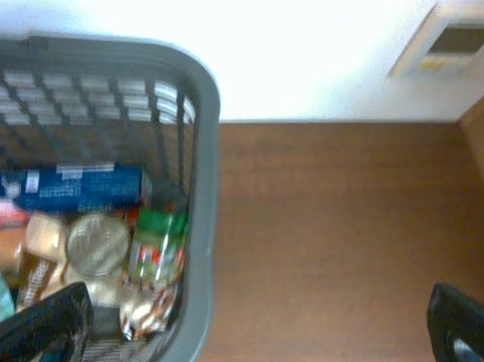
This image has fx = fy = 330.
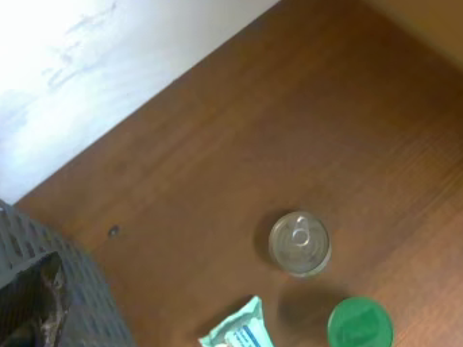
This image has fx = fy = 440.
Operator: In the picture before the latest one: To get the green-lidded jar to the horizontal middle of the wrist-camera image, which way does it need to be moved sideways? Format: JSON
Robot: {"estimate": "right"}
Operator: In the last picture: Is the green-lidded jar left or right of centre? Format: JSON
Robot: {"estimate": "right"}
